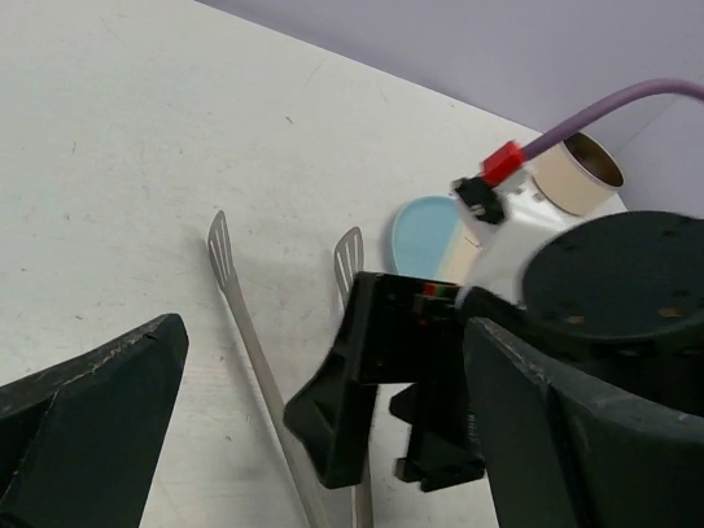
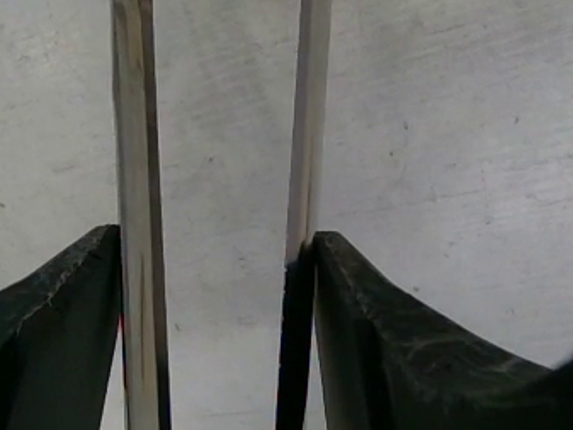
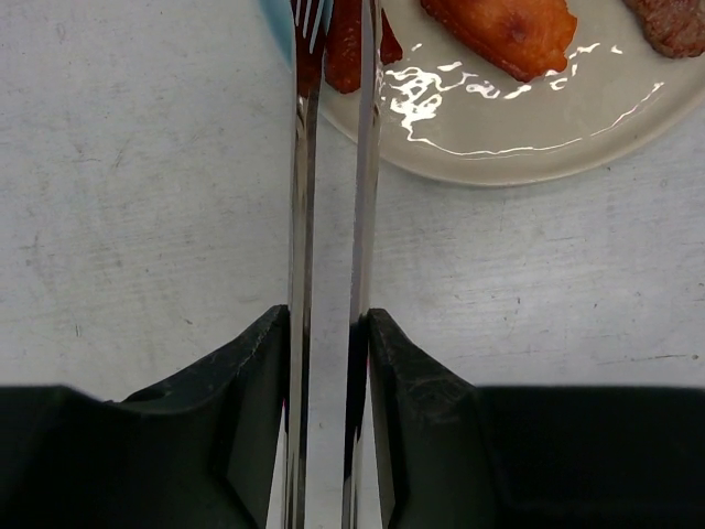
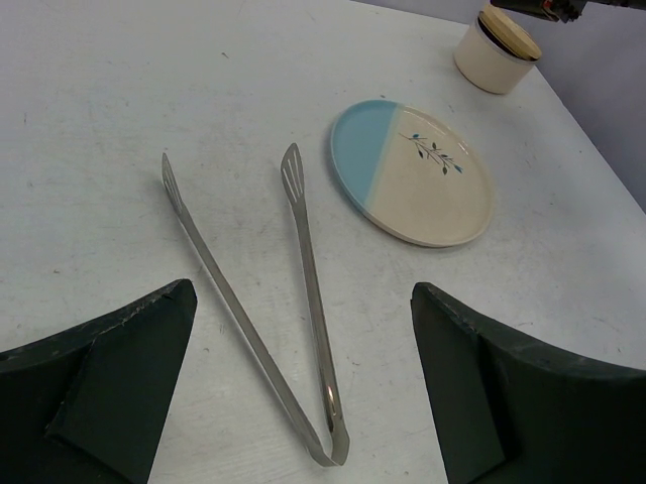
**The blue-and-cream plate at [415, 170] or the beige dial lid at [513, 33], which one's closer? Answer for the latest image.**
For the beige dial lid at [513, 33] versus the blue-and-cream plate at [415, 170], closer to the camera is the blue-and-cream plate.

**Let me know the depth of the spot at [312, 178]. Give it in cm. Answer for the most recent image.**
The spot at [312, 178] lies at roughly 41 cm from the camera.

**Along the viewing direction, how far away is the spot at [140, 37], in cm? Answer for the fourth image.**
The range from the camera to the spot at [140, 37] is 43 cm.

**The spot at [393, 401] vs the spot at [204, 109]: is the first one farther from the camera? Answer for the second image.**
no

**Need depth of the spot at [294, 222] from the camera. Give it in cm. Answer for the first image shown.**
The camera depth at the spot at [294, 222] is 46 cm.

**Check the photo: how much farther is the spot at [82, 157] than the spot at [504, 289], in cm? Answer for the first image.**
The depth offset of the spot at [82, 157] relative to the spot at [504, 289] is 16 cm.

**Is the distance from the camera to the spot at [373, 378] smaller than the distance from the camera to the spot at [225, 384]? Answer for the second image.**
yes

